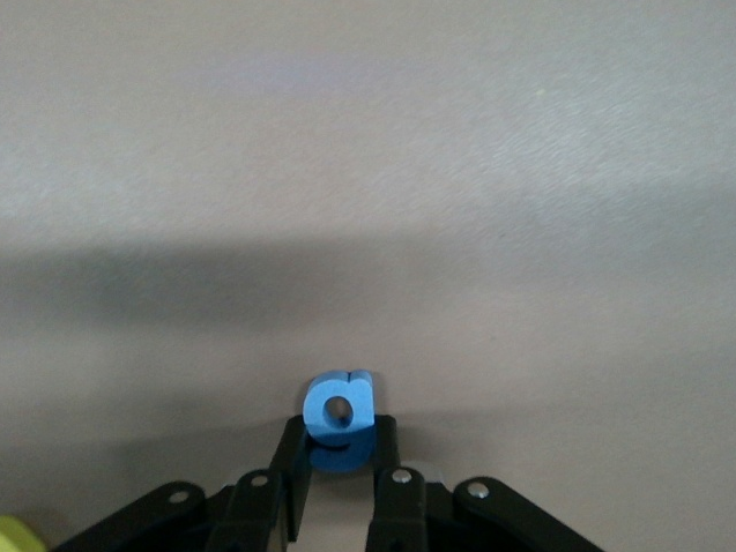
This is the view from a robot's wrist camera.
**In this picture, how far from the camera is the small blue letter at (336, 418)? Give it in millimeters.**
153 mm.

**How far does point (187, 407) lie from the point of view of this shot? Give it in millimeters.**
157 mm.

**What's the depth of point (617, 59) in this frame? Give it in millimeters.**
142 mm.

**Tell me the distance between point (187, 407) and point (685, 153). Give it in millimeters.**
189 mm.

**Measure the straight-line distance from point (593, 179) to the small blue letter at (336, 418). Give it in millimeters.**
117 mm.

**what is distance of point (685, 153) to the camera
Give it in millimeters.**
144 mm.

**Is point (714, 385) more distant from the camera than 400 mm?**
No.

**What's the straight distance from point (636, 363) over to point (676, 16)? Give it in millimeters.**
113 mm.

